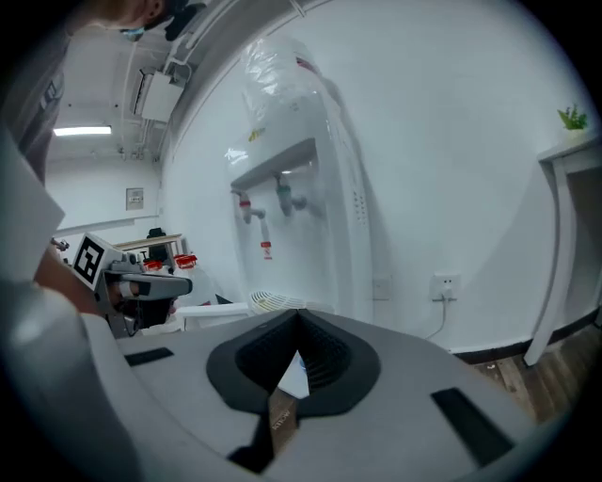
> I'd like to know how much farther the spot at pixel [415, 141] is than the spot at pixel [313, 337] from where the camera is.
233 mm
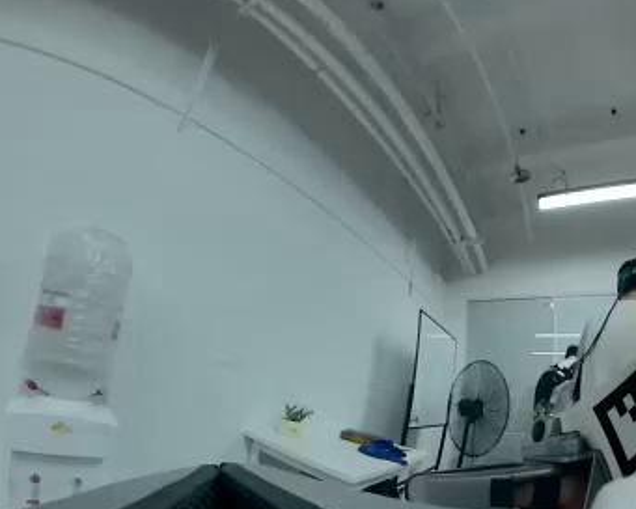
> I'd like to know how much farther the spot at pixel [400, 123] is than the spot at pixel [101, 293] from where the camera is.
1557 mm
